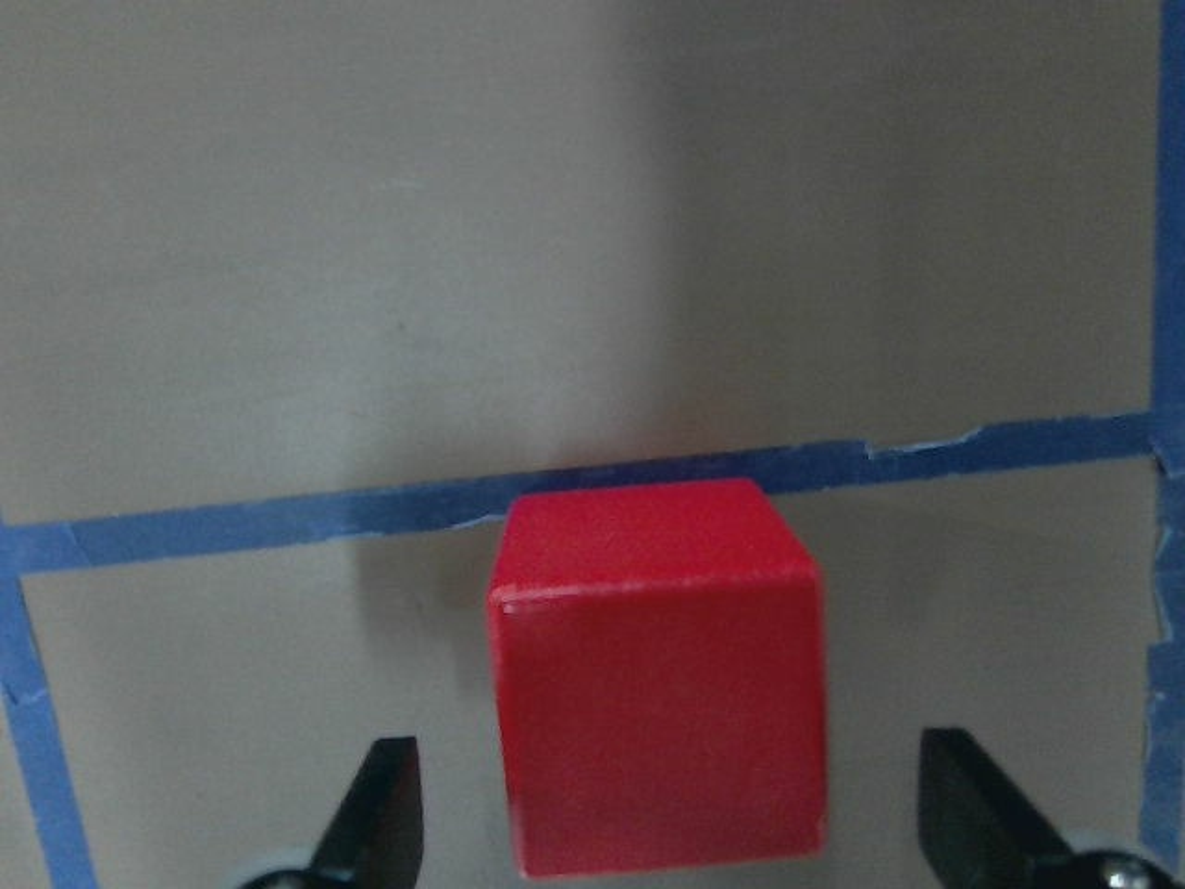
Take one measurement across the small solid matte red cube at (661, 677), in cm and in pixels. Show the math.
Actual span ≈ 4.9 cm
Edges: (495, 689), (825, 666)
Apparent span = √((825 − 495)² + (689 − 666)²) = 331 px
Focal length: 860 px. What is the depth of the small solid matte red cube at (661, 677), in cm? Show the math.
Depth = focal length × actual span / apparent span = 860 × 4.9 / 331 = 12.7 cm
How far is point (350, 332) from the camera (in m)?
0.163
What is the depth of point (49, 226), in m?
0.157
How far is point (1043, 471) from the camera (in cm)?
17.3
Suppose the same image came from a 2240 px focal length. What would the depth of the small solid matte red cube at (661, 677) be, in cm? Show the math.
Depth = focal length × actual span / apparent span = 2240 × 4.9 / 331 = 33.2 cm
